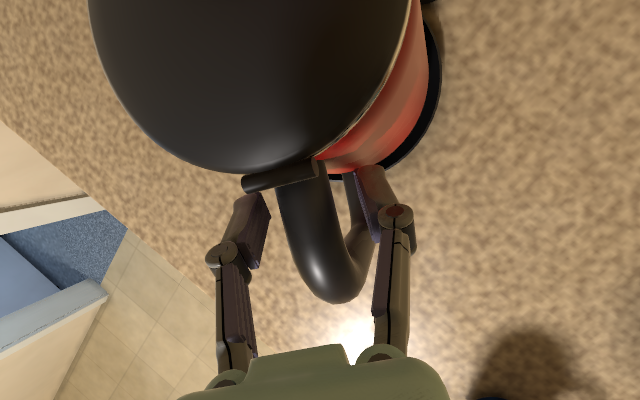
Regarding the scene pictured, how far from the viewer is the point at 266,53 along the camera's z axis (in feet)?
0.30

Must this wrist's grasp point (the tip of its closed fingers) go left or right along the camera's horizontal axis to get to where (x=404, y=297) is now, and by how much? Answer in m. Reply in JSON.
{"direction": "right", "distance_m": 0.026}

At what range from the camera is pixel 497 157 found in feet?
0.92

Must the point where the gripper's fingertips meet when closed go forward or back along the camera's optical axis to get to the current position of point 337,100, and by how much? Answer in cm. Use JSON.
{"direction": "back", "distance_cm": 3.6}

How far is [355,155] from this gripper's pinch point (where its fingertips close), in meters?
0.04

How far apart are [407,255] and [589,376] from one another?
35.7 centimetres

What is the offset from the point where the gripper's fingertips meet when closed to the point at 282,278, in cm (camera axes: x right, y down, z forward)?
(-4.2, 9.1, 23.6)

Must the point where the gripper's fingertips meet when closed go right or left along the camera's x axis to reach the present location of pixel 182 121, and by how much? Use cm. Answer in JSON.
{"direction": "left", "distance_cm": 4.5}

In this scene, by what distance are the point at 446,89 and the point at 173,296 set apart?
5.632ft

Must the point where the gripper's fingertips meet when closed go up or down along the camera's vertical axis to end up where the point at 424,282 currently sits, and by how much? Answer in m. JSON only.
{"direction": "down", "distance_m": 0.084}

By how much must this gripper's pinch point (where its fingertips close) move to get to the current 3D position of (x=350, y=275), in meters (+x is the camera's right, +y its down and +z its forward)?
(0.017, 0.028, 0.001)

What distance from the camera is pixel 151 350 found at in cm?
172.4

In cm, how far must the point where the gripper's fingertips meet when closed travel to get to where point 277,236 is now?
23.4

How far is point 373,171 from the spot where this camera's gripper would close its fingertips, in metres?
0.03

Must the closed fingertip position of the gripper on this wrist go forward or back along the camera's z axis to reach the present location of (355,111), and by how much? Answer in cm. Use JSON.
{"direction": "back", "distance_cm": 3.5}

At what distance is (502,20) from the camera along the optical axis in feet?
0.85

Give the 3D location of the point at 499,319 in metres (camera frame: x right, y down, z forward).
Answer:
(0.186, 0.124, 0.309)

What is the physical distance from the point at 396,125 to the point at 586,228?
236 millimetres

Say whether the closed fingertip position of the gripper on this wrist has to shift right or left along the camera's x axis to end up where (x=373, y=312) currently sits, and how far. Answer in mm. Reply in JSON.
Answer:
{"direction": "right", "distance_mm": 18}

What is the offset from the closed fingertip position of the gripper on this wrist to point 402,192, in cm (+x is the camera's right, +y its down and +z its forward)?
(8.9, -1.2, 17.9)
